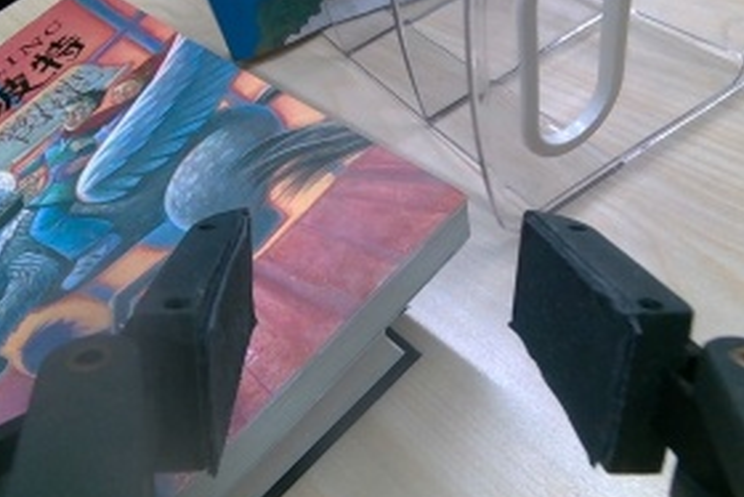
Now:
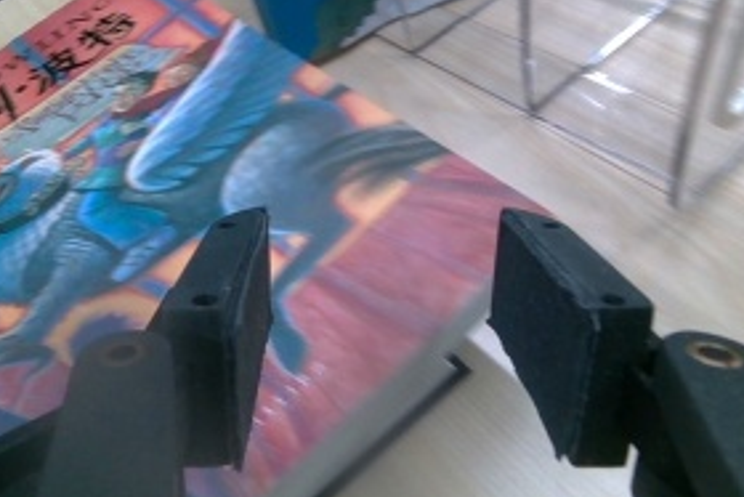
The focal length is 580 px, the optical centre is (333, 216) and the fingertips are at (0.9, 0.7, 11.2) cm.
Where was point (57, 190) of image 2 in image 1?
[10, 208]
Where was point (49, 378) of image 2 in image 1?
[2, 385]
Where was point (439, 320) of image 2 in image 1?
[360, 301]
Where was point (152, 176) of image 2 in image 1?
[100, 189]
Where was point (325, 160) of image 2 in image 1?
[259, 161]
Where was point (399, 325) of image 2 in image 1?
[323, 308]
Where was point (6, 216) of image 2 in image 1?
out of view
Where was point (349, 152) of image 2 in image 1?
[281, 152]
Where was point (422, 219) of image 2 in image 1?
[347, 209]
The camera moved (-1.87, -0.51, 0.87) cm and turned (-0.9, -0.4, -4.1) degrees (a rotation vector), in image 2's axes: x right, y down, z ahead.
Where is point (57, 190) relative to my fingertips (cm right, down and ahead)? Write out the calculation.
Same point in image 1: (10, 208)
Lens distortion: small
Corrected for the turn = (10, 208) rotated by (0.9, 0.4, 4.1) degrees = (17, 176)
Parallax in x = 17 − 57 = -40 px
Pixels from centre = 17 − 333 = -316 px
Depth = (focal length × move right − pixels from centre × move ahead) / parallax = (580 × (-1.87) − (-316) × 0.87) / (-40) = (-1084.6 − (-274.92)) / (-40) = -809.68 / (-40) = 20.2 cm
Right of the camera = (x − centre x) × depth / focal length = (57 − 333) × 20.2 / 580 = -9.6 cm
Down from the camera = (y − centre y) × depth / focal length = (190 − 216) × 20.2 / 580 = -0.9 cm
Offset = (right, down, depth) − fingertips = (-9.6, -0.9, 20.2) − (0.9, 0.7, 11.2) = (-10.5, -1.6, 9.0) cm
Between the fingers? no
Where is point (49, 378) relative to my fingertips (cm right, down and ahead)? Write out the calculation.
Same point in image 1: (2, 385)
Lens distortion: small
Corrected for the turn = (2, 385) rotated by (0.9, 0.4, 4.1) degrees = (-2, 351)
Parallax in x = -2 − 49 = -51 px
Pixels from centre = -2 − 333 = -335 px
Depth = (focal length × move right − pixels from centre × move ahead) / parallax = (580 × (-1.87) − (-335) × 0.87) / (-51) = (-1084.6 − (-291.45)) / (-51) = -793.15 / (-51) = 15.6 cm
Right of the camera = (x − centre x) × depth / focal length = (49 − 333) × 15.6 / 580 = -7.6 cm
Down from the camera = (y − centre y) × depth / focal length = (378 − 216) × 15.6 / 580 = 4.4 cm
Offset = (right, down, depth) − fingertips = (-7.6, 4.4, 15.6) − (0.9, 0.7, 11.2) = (-8.5, 3.7, 4.4) cm
Between the fingers? no
